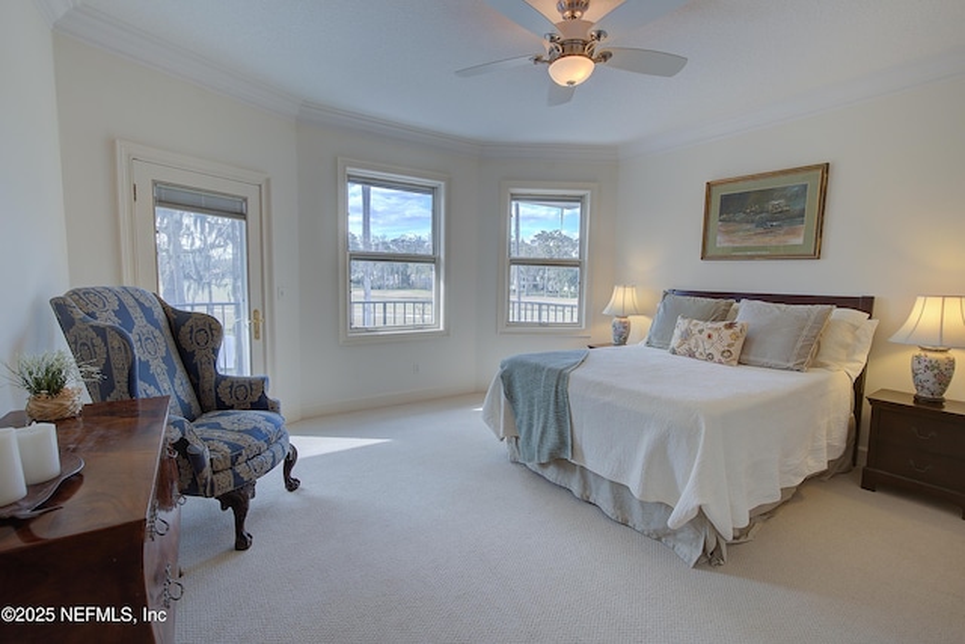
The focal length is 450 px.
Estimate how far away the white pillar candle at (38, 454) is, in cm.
99.6
